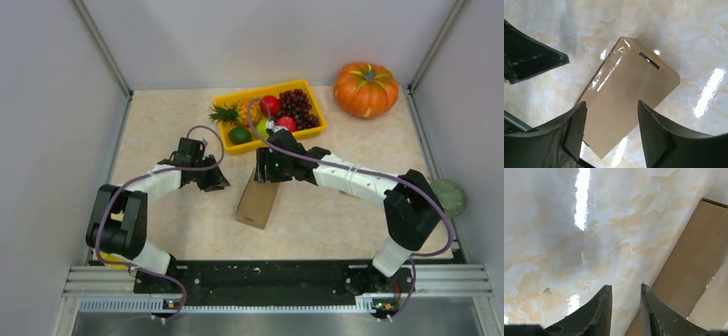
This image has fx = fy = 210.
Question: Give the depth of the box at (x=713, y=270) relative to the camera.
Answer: The camera is 16.9 centimetres from the box at (x=713, y=270).

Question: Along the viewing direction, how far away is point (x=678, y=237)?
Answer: 20.4 centimetres or so.

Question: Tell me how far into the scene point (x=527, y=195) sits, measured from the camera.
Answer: I'd estimate 12.0 centimetres.

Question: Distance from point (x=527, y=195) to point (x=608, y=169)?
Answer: approx 5.2 centimetres

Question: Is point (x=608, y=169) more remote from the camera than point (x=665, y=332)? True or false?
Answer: true

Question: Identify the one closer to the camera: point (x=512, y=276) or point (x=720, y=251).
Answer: I'd say point (x=512, y=276).

